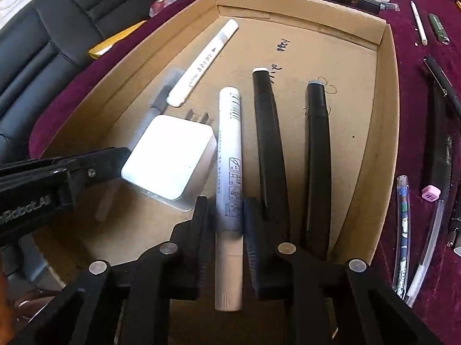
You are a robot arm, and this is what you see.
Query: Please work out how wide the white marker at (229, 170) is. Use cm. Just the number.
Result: 1.4
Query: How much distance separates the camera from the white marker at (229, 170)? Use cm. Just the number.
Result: 13.3
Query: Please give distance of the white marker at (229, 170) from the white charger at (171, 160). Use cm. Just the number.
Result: 3.4
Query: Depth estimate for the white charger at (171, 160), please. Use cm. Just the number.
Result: 13.1
